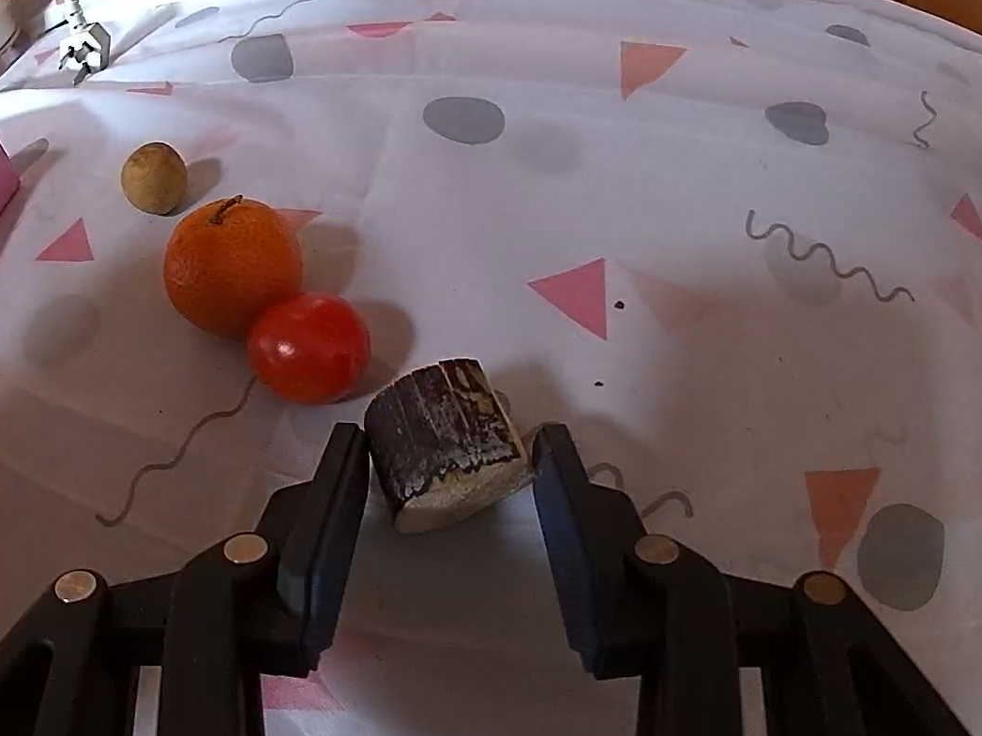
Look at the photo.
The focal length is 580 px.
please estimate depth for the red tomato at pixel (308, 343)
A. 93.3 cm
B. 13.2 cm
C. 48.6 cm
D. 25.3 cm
B
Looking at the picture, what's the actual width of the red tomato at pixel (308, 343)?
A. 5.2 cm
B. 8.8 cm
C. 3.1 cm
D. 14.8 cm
C
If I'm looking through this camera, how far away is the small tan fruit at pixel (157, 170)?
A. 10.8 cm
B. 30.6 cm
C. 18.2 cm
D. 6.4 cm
C
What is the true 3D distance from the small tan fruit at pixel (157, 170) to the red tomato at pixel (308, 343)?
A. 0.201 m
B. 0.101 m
B
